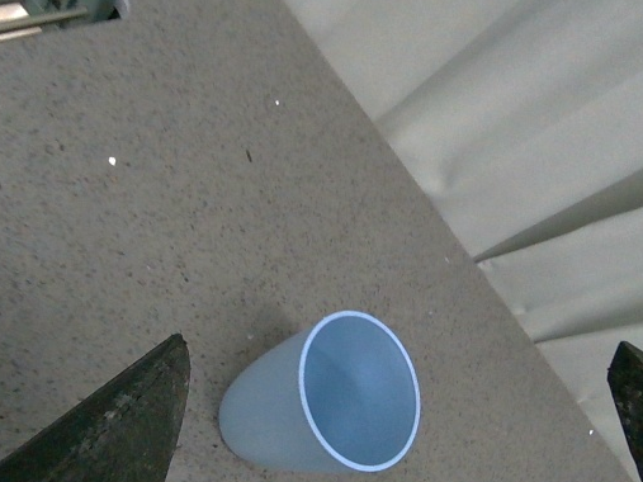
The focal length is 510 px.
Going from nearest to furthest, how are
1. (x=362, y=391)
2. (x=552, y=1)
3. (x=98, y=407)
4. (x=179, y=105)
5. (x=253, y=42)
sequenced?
(x=98, y=407) → (x=362, y=391) → (x=179, y=105) → (x=552, y=1) → (x=253, y=42)

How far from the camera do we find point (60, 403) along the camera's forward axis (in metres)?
0.260

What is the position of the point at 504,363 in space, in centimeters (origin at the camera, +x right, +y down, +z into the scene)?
(19.8, 13.3, 53.2)

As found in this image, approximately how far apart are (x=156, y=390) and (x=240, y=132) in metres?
0.356

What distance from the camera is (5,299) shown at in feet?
0.867

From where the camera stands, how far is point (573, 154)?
46.0 centimetres

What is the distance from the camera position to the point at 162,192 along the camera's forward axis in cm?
35.0

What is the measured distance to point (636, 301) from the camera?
517 millimetres

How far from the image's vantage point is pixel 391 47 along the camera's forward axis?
0.504 metres

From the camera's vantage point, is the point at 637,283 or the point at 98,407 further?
the point at 637,283

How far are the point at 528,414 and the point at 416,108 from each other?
0.348 metres

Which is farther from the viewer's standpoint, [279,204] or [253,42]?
[253,42]

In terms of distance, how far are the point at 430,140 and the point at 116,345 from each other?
379mm

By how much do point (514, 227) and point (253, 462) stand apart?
36.7 cm

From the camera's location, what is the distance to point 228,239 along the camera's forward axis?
1.208ft

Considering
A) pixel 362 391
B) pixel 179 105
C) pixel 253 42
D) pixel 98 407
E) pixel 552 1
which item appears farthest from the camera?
pixel 253 42

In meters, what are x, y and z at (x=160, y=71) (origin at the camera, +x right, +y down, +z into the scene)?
(-0.121, -0.127, 0.393)

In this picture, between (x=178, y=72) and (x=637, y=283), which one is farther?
(x=637, y=283)

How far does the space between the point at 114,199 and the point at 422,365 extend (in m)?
0.288

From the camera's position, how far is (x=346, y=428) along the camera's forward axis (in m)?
0.292

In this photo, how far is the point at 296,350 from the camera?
243 mm

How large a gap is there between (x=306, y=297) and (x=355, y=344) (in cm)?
11.2

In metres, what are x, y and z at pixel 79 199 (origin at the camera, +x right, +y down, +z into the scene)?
(-0.144, -0.024, 0.311)
